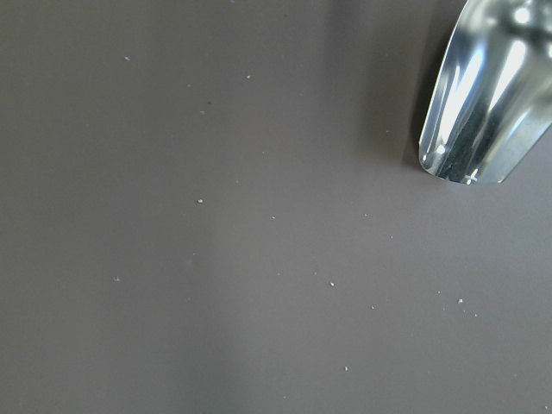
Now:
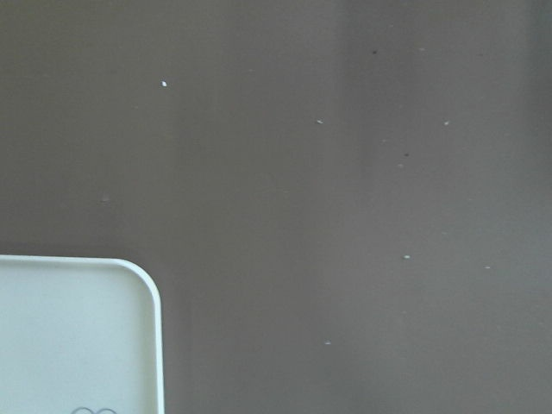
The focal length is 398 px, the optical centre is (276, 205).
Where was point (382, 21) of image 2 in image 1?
out of view
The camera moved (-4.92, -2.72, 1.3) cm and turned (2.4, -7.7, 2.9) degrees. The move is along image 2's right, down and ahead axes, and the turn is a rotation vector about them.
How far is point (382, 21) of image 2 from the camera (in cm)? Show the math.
Match in image 1: out of view, so can't triangulate
Depth ≈ 27.0 cm
